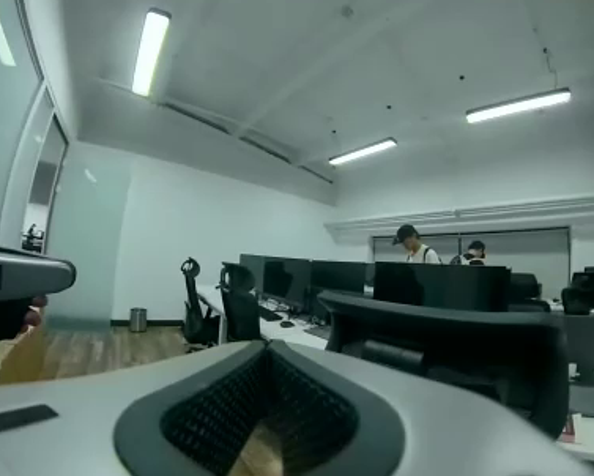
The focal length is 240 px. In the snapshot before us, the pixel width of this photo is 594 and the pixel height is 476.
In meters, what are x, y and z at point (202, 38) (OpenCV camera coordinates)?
(-1.082, -2.380, 2.166)

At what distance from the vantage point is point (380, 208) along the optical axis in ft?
15.65

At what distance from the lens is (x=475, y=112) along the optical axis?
216.0 centimetres

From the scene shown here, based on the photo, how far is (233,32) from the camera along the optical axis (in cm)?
211.7

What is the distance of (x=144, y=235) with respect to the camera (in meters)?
3.02

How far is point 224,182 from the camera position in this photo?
156.06 inches

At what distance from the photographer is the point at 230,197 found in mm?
4026

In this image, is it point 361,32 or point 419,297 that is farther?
point 361,32

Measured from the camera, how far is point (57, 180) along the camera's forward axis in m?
2.13

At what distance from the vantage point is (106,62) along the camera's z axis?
2.22 metres

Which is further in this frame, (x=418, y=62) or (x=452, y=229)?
(x=452, y=229)

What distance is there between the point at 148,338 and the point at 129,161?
99.51 inches

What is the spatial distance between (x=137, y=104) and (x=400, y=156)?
4.82 m

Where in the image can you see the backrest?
(462,357)

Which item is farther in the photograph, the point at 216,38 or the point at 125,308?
the point at 125,308

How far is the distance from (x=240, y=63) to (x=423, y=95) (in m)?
2.51

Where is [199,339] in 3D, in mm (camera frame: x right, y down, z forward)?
(-916, 985, 2073)

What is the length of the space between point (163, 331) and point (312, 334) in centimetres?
255.3
